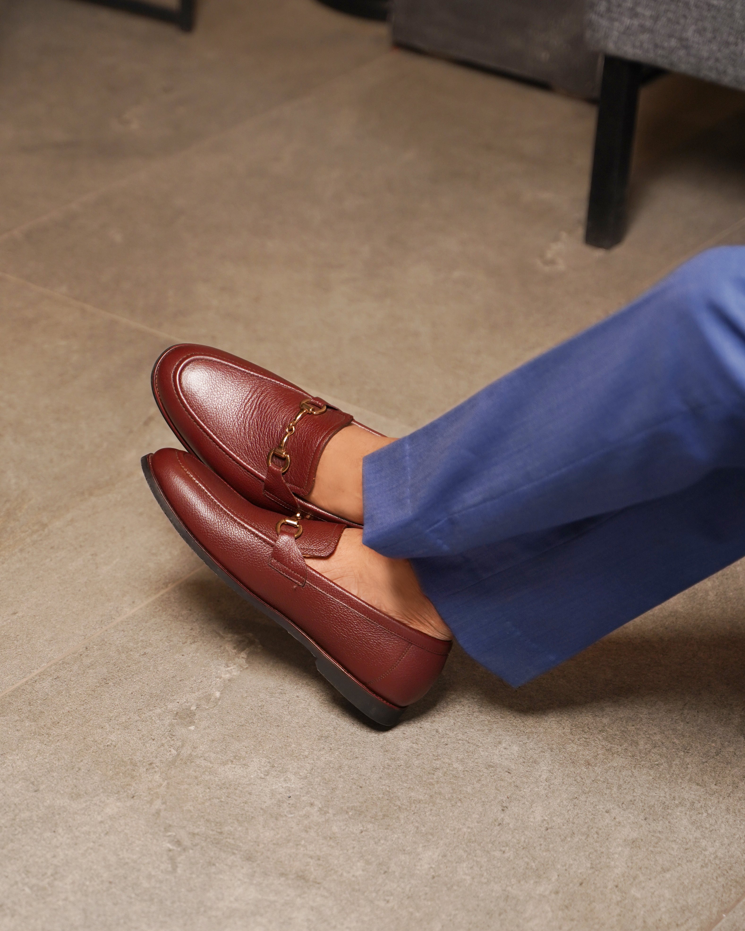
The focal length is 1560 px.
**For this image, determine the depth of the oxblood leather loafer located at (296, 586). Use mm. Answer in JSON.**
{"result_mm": 1138}

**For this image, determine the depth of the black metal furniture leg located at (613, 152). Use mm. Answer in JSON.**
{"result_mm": 1721}

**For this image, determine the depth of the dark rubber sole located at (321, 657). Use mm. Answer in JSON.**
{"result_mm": 1145}

